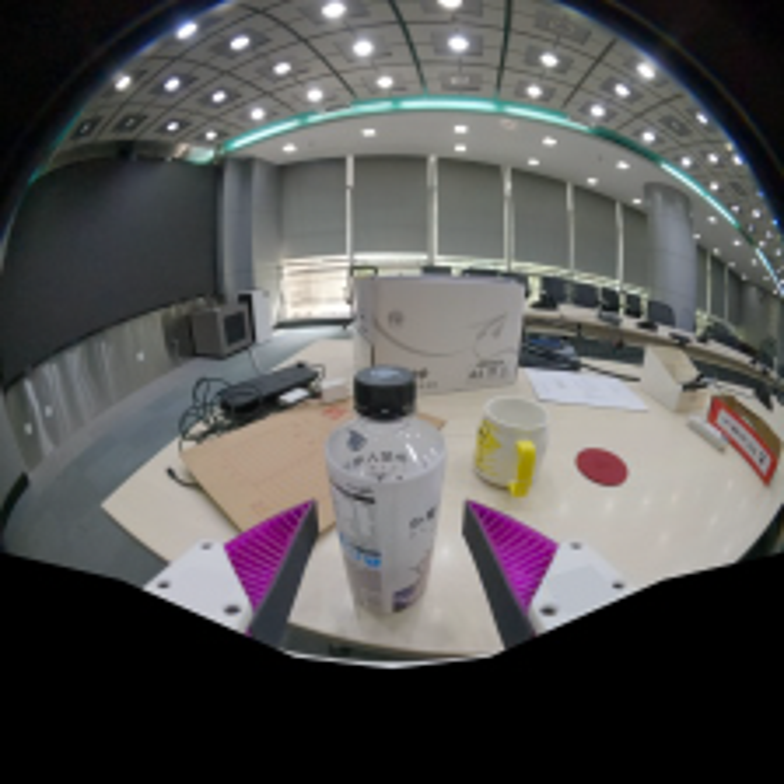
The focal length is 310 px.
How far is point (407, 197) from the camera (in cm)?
443.4
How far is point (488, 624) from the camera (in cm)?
17.7
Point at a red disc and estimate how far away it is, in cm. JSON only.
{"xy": [600, 467], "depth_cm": 35.2}
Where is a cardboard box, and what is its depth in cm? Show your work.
Position in the image: (449, 334)
Edges: (439, 278), (439, 390)
Apparent span = 390 - 278 = 112 px
Real span ~ 21.0 cm
Distance from the camera = focal length * real span / apparent span = 310 * 21.0 / 112 = 58.1 cm
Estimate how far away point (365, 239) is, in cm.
471.6
